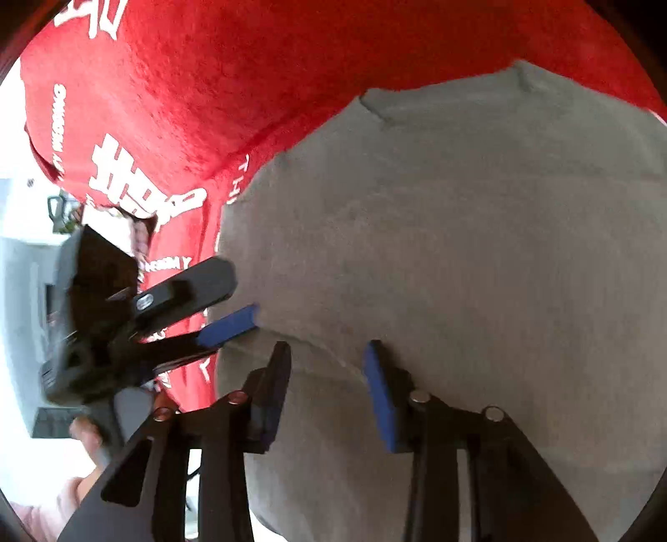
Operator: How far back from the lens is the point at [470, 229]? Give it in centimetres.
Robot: 10.6 centimetres.
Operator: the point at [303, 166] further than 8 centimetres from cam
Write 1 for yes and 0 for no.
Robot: 1
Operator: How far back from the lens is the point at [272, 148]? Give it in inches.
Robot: 8.7 inches.
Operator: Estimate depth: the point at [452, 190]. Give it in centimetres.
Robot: 11.4 centimetres.
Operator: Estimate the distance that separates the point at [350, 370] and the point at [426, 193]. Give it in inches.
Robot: 4.1 inches.
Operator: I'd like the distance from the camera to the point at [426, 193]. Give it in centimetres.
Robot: 12.3 centimetres.
